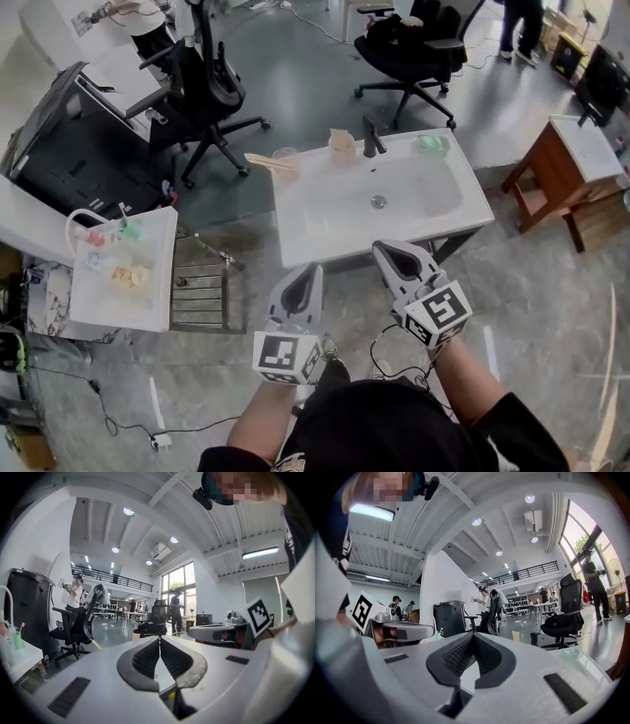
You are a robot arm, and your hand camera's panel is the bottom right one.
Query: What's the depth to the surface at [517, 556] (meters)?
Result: 4.88 meters.
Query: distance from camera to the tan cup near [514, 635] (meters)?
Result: 0.38 meters.
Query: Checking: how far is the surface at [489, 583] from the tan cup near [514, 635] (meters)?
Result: 6.42 meters.
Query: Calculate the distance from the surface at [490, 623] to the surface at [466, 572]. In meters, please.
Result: 6.96 meters.
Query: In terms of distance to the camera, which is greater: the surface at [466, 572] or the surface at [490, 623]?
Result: The surface at [466, 572].
